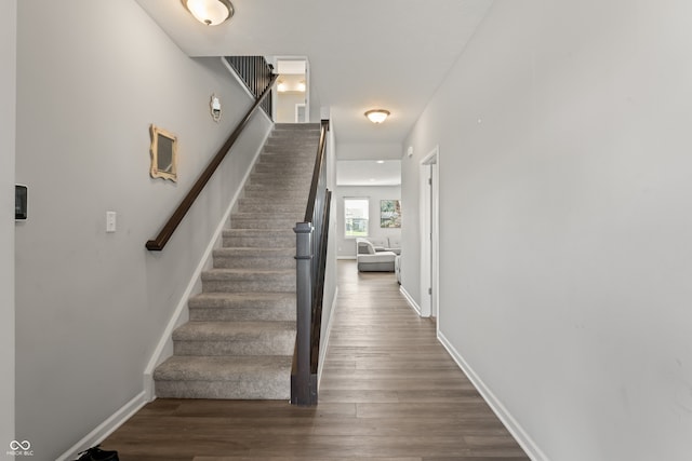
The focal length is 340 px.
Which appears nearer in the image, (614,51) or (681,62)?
(681,62)

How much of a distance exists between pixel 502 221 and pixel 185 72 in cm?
265

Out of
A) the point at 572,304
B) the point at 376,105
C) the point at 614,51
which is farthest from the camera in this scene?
the point at 376,105

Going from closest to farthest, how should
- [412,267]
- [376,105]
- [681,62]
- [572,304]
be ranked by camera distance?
[681,62] < [572,304] < [376,105] < [412,267]

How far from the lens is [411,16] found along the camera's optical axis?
228 cm

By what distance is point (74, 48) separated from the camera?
1663mm

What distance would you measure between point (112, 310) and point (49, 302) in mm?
419

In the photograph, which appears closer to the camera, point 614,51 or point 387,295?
point 614,51

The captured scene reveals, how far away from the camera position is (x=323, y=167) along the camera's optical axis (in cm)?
334

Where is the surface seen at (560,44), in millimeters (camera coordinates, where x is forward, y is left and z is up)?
(1479, -930, 806)

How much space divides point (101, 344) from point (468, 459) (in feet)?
6.66

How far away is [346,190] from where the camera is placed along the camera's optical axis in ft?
39.5

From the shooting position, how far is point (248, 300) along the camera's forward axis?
280 cm

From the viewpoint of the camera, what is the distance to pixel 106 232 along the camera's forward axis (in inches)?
74.9

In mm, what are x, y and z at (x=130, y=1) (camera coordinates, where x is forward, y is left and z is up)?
(2068, 1307, 1389)

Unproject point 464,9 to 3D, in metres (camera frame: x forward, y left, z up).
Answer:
(2.20, -0.76, 1.43)

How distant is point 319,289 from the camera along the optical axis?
2.84m

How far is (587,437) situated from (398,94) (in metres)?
3.34

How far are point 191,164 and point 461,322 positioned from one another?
8.63 feet

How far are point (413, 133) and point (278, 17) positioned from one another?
9.83 ft

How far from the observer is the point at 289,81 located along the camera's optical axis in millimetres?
8805

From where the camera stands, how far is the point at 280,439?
1862mm

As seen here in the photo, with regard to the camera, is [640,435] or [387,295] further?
[387,295]
